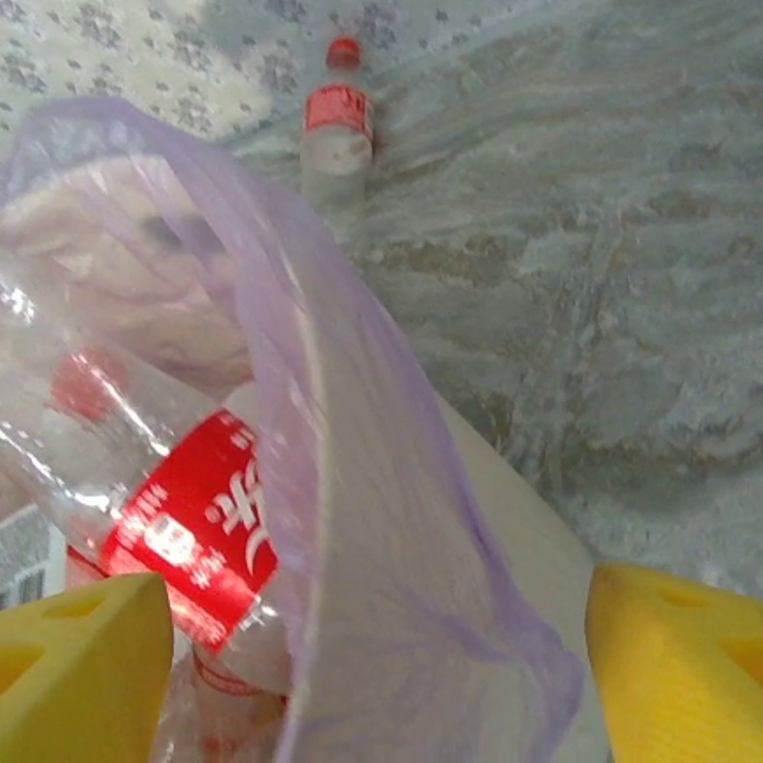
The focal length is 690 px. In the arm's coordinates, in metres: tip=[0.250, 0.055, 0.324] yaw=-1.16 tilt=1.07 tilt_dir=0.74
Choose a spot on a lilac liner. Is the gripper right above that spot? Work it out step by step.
Lilac liner: at (388, 520)
Where the gripper would land: (712, 700)
Gap right in the image ≈ -0.011 m
Gap up in the image ≈ 0.019 m
Image right, in the arm's axes = (cos(yaw), sin(yaw)) = (cos(-1.16), sin(-1.16)) = (0.399, -0.917)
Image up, in the arm's axes = (-sin(yaw), cos(yaw)) = (0.917, 0.399)
Move = gap right × image right + gap up × image up = -0.011 × (0.399, -0.917) + 0.019 × (0.917, 0.399) = (0.013, 0.018) m
Target = tip + move = (0.250, 0.055) + (0.013, 0.018) = (0.263, 0.073) m
Length of the move = √(0.013² + 0.018²) = 0.022 m
Lined up (within 0.02 m)? 0.022 ≥ 0.02, so no
